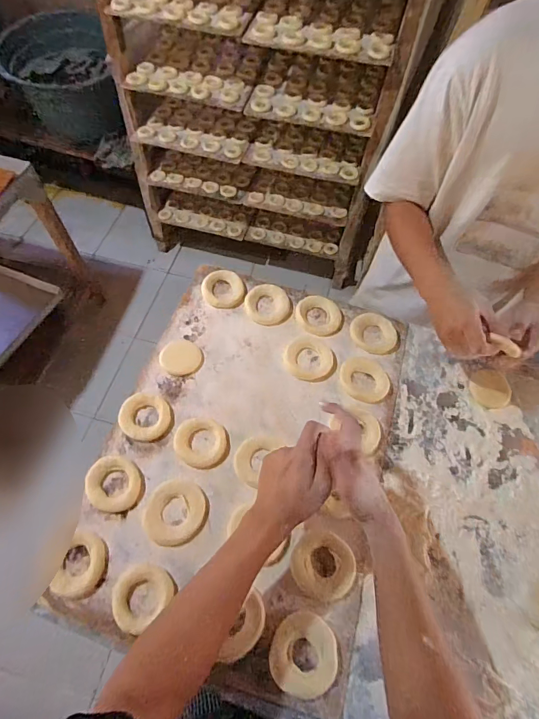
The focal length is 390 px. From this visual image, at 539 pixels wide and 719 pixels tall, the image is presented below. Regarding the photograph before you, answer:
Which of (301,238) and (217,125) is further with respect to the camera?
(301,238)

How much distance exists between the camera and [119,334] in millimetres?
1793

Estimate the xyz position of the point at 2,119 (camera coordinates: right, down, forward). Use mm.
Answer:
(-1214, -1091, 1766)

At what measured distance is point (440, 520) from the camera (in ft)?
1.917

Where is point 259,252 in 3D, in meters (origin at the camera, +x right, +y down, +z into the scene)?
(-0.052, -0.559, 2.021)

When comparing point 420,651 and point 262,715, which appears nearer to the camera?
point 420,651

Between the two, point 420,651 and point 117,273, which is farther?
point 117,273

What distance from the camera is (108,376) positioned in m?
1.769

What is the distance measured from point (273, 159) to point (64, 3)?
114.9 centimetres

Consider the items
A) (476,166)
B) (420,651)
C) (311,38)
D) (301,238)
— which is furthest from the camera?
(301,238)

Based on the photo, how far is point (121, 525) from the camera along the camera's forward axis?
1.821 feet

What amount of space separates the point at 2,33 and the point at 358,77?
1.431m

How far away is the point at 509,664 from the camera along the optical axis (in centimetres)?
50.2

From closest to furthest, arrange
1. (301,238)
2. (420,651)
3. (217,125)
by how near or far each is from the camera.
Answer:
(420,651), (217,125), (301,238)

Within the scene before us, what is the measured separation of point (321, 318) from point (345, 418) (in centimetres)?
27.3

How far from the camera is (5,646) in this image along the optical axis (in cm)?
129.2

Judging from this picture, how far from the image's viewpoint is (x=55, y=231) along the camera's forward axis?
1432 millimetres

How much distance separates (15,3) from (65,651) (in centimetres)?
247.3

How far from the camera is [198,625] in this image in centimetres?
39.9

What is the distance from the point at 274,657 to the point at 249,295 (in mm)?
561

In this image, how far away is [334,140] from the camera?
1508 millimetres

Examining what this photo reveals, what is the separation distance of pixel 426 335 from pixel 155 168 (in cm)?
144.5

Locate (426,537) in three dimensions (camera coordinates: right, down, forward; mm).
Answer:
(231, 263, 572)
